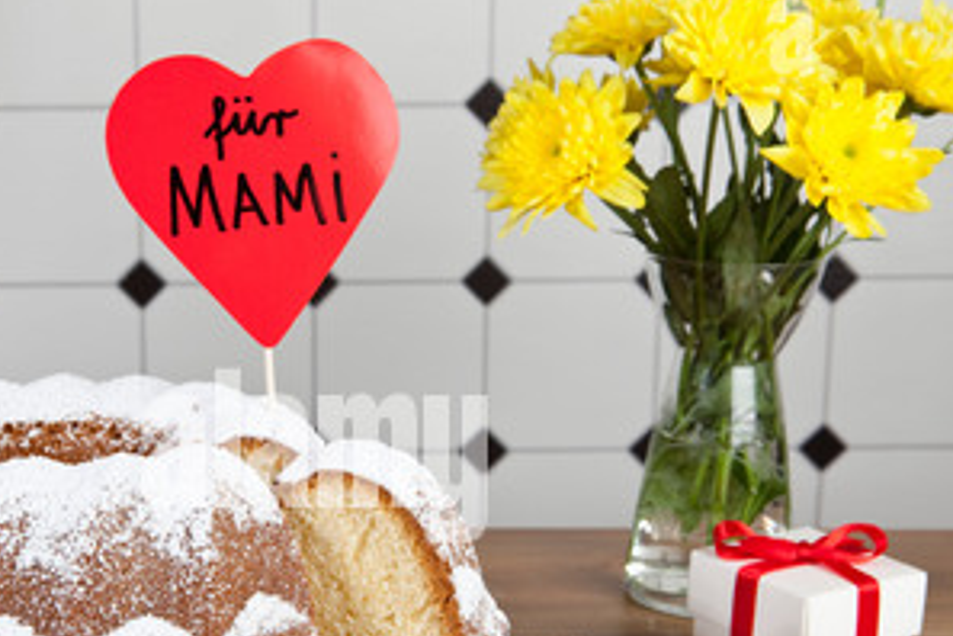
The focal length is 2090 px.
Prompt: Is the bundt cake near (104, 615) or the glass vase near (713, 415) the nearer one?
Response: the bundt cake

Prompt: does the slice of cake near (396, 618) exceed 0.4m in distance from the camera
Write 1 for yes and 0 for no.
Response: 1

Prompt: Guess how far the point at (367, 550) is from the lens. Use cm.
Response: 71.1cm

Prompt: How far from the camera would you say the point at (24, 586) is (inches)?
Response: 25.7in

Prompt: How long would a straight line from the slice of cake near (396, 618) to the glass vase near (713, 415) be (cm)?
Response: 20.9cm

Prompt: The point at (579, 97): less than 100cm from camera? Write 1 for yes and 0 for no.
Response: 1

